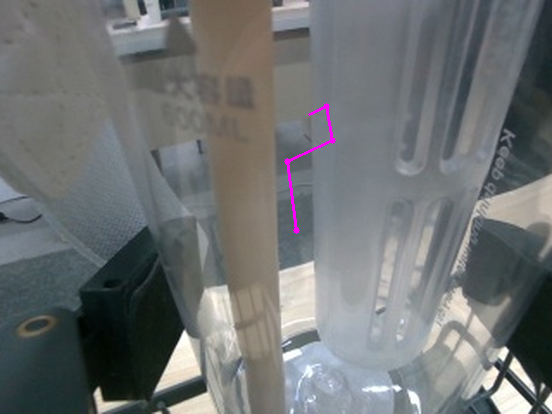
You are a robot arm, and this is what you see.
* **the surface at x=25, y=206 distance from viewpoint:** 1.74 metres
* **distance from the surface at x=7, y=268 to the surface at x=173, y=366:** 1.42 metres
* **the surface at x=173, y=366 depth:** 0.28 metres
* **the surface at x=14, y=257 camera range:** 1.44 metres
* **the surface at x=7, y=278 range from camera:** 1.35 metres
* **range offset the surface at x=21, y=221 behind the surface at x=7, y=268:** 0.24 metres
